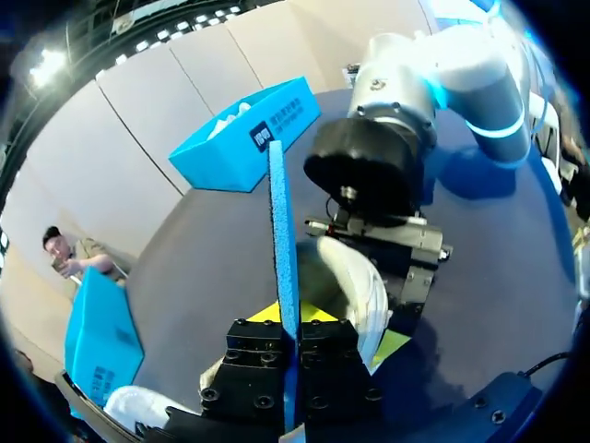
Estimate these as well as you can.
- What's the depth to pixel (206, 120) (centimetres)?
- From where the picture was taken, pixel (206, 120) is about 154.1 centimetres away.
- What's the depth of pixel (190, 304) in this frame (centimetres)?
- Pixel (190, 304) lies at roughly 27.0 centimetres from the camera.
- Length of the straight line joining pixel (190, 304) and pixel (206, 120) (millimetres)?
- In the real scene, pixel (190, 304) and pixel (206, 120) are separated by 1830 millimetres, point to point.
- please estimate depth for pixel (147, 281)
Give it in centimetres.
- From the lens, pixel (147, 281) is about 36.4 centimetres away.
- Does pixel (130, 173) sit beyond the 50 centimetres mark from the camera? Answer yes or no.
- yes
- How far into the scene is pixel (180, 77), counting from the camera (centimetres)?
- Pixel (180, 77) appears at a camera distance of 116.0 centimetres.
